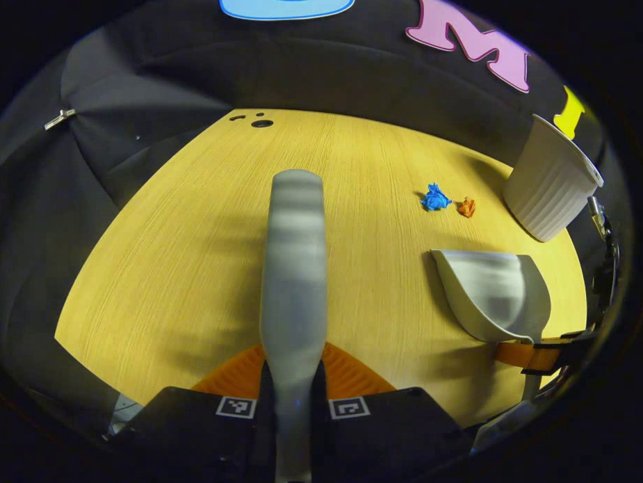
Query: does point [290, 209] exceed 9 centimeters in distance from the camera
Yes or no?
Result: Yes
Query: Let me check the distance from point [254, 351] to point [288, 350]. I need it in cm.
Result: 3.0 centimeters
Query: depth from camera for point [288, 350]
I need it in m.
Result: 0.099 meters
